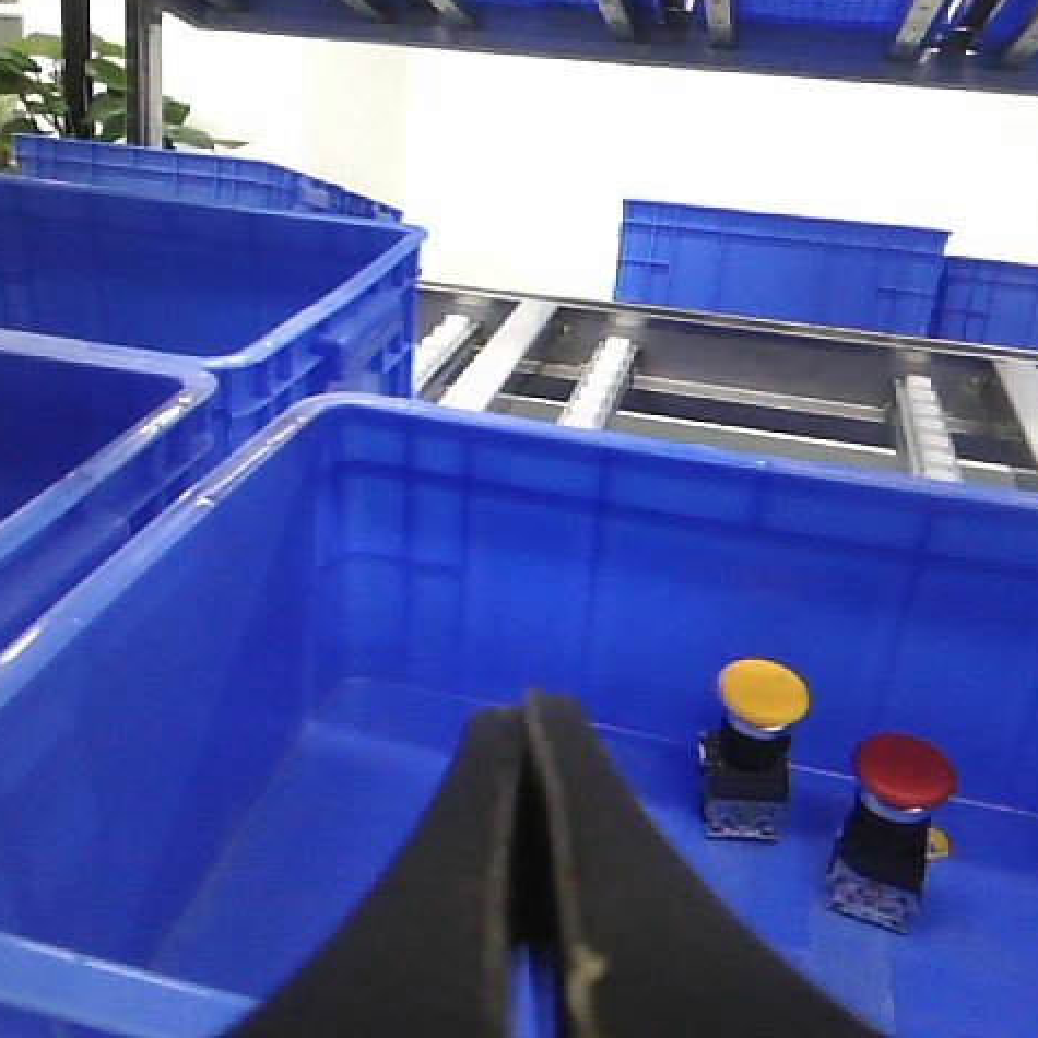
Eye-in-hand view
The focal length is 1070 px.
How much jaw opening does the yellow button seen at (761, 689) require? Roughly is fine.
3 cm
